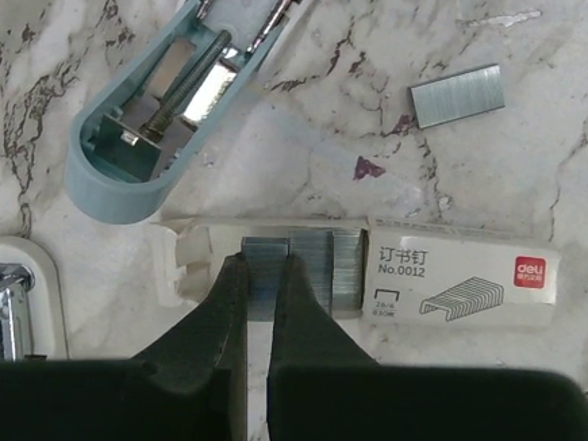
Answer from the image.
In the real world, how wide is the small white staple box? 2.9 cm
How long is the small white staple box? 5.2 cm
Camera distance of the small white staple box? 15.0 cm
